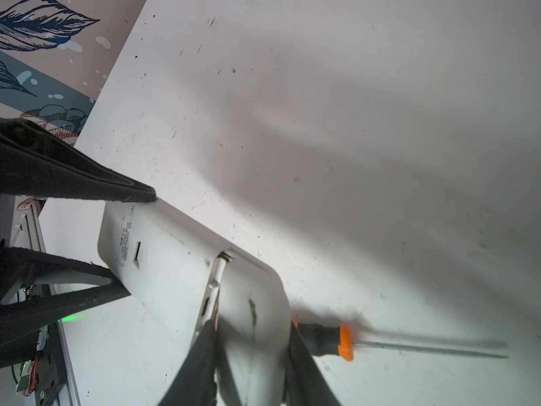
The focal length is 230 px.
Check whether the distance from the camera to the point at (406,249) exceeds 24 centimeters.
no
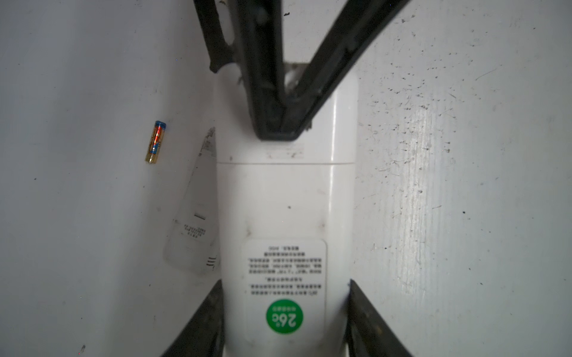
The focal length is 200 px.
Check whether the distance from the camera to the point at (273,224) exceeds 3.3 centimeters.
yes
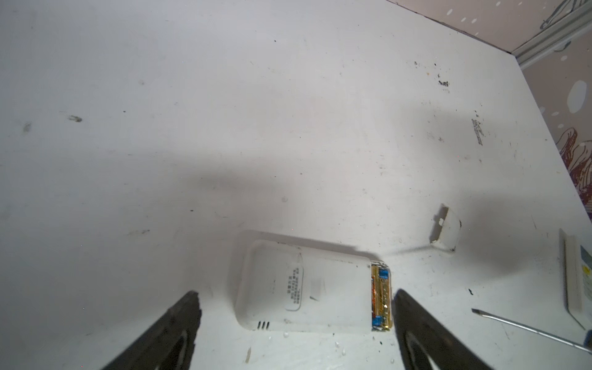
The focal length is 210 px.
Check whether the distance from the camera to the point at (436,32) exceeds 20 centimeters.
yes
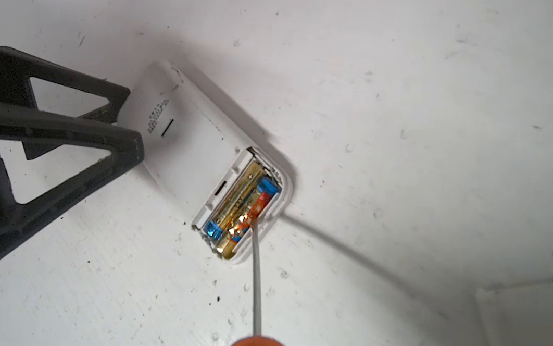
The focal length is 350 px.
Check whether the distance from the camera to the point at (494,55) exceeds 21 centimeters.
no
